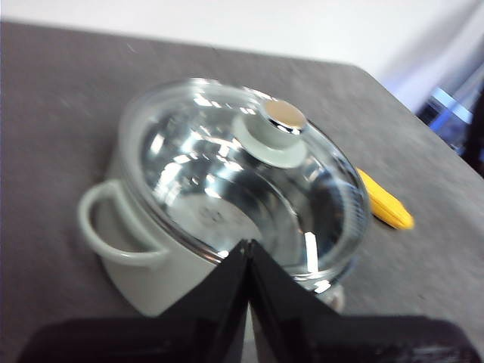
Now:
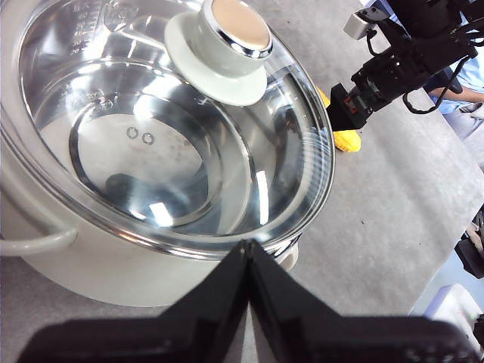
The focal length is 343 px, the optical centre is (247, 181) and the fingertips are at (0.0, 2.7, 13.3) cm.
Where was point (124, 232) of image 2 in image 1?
[207, 252]
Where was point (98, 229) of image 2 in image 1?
[186, 249]
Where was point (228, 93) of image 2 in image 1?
[277, 160]
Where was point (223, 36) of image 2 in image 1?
[271, 122]
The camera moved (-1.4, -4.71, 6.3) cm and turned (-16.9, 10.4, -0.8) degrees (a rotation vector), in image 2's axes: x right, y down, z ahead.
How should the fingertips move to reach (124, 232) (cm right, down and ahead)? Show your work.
In image 1: (207, 252)
Lens distortion: small
Corrected for the turn = (207, 252) rotated by (16.9, -10.4, 0.8) degrees = (142, 149)
Shift in y = 149 - 232 = -83 px
Pixels from centre = 149 - 181 = -32 px
Depth = (focal length · move down - pixels from centre · move ahead) / shift = (343 · (-4.71) - (-32) · 6.3) / (-83) = (-1615.53 - (-201.6)) / (-83) = -1413.93 / (-83) = 17.0 cm
Right of the camera = (x - centre x) · depth / focal length = (124 - 247) · 17.0 / 343 = -6.1 cm
Down from the camera = (y - centre y) · depth / focal length = (232 - 181) · 17.0 / 343 = 2.5 cm
From the fingertips = (right, down, depth) - fingertips = (-6.1, 2.5, 17.0) - (0.0, 2.7, 13.3) = (-6.1, -0.2, 3.7) cm
If I closed now, would that point be between the fingertips? no
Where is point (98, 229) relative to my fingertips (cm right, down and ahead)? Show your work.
In image 1: (186, 249)
Lens distortion: small
Corrected for the turn = (186, 249) rotated by (16.9, -10.4, 0.8) degrees = (120, 146)
Shift in y = 146 - 229 = -83 px
Pixels from centre = 146 - 181 = -35 px
Depth = (focal length · move down - pixels from centre · move ahead) / shift = (343 · (-4.71) - (-35) · 6.3) / (-83) = (-1615.53 - (-220.5)) / (-83) = -1395.03 / (-83) = 16.8 cm
Right of the camera = (x - centre x) · depth / focal length = (98 - 247) · 16.8 / 343 = -7.3 cm
Down from the camera = (y - centre y) · depth / focal length = (229 - 181) · 16.8 / 343 = 2.4 cm
From the fingertips = (right, down, depth) - fingertips = (-7.3, 2.4, 16.8) - (0.0, 2.7, 13.3) = (-7.3, -0.3, 3.5) cm
If I closed now, would that point be between the fingertips? no
